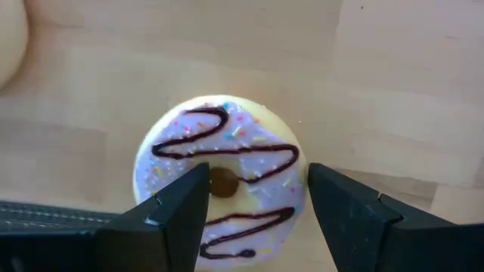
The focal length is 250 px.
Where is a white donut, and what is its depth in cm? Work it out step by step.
Pixel: (221, 131)
Opposite edges: (166, 114), (282, 240)
Size in pixels = sqrt((282 - 166)^2 + (240 - 114)^2) = 171 px
Actual size: about 7.3 cm
Distance = focal length * actual size / size in pixels = 250 * 7.3 / 171 = 10.7 cm
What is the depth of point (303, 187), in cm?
10.5
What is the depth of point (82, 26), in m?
0.125
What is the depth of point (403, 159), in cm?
13.1
